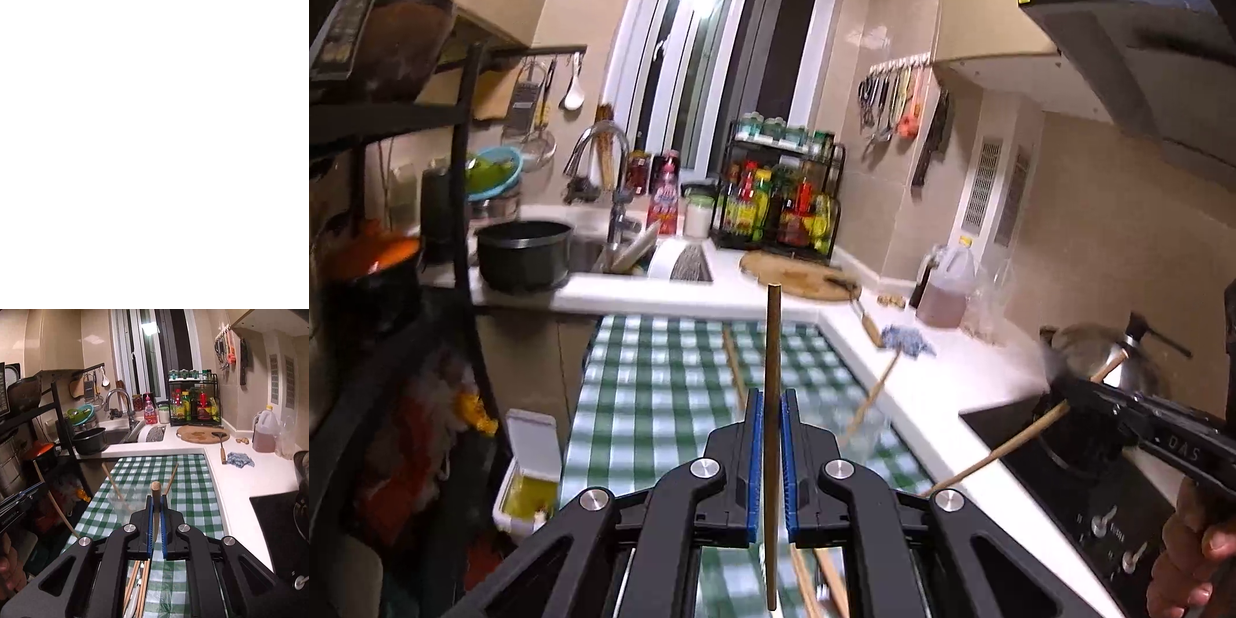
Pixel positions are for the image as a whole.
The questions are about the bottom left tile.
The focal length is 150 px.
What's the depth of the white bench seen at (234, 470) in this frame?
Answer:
53.0 cm.
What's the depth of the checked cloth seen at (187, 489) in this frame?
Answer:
55.1 cm.
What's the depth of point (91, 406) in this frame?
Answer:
121.2 cm.
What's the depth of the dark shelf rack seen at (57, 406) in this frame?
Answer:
67.9 cm.
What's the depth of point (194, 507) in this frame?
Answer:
46.9 cm.
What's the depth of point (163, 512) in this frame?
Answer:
9.8 cm.
